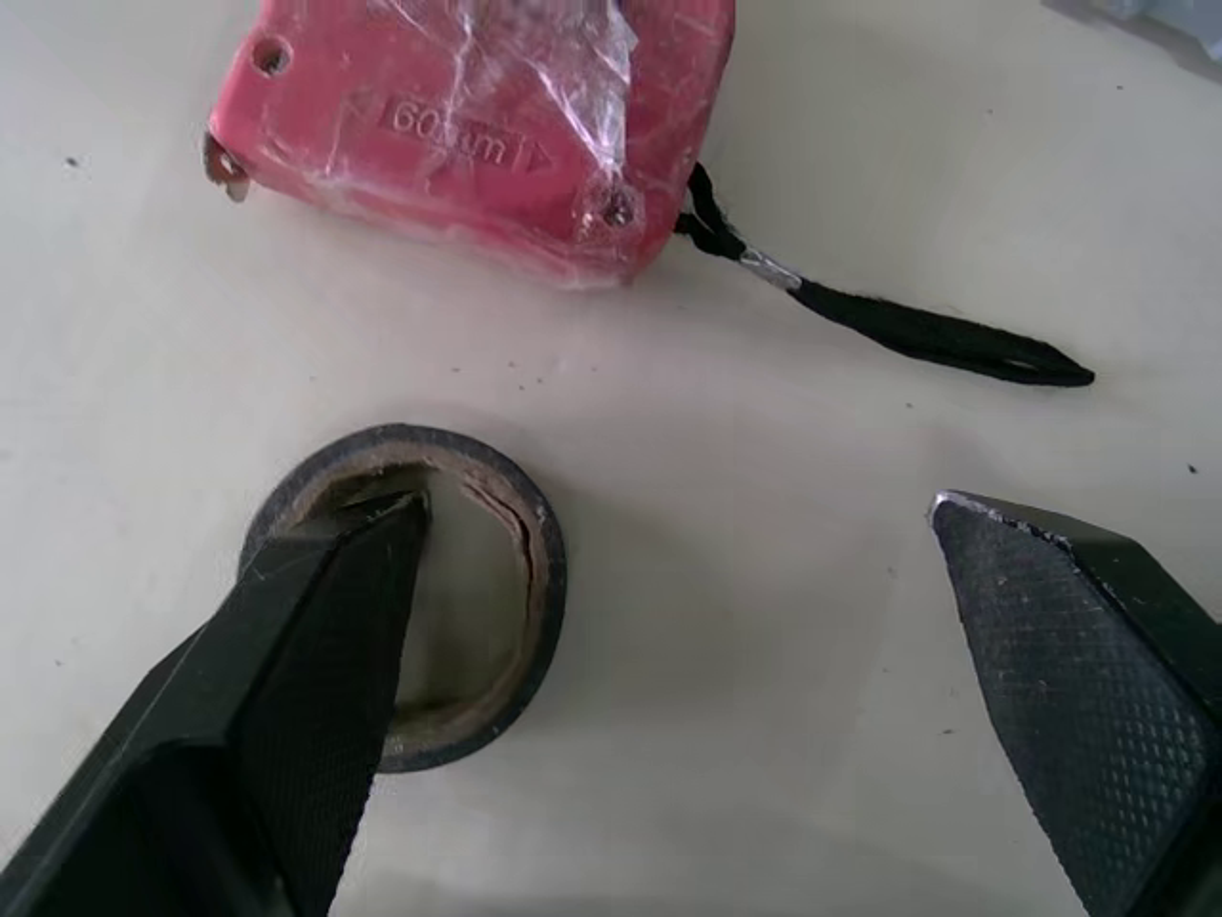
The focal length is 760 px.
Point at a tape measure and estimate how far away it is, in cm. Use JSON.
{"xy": [468, 115], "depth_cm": 9.6}
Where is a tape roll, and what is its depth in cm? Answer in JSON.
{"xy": [543, 577], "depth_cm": 10.1}
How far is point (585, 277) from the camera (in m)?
0.101
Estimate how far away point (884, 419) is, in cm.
11.1
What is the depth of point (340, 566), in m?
0.074
